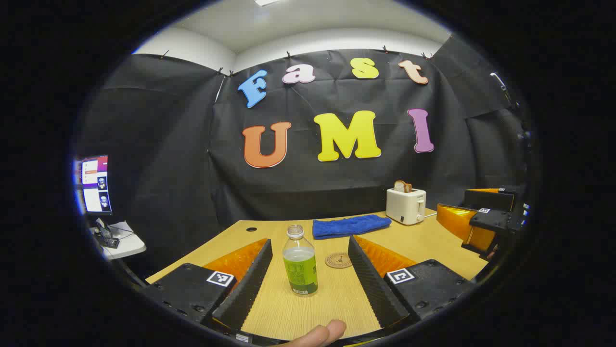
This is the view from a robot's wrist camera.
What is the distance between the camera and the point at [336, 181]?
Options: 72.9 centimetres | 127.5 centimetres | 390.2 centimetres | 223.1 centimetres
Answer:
72.9 centimetres
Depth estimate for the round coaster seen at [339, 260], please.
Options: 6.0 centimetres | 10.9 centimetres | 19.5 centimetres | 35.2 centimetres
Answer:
35.2 centimetres
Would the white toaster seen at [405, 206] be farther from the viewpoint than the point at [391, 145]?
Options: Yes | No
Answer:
No
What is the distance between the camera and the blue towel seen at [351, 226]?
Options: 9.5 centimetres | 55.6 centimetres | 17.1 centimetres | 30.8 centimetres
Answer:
55.6 centimetres
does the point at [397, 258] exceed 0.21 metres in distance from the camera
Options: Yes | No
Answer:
No
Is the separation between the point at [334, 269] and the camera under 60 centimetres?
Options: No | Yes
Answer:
Yes
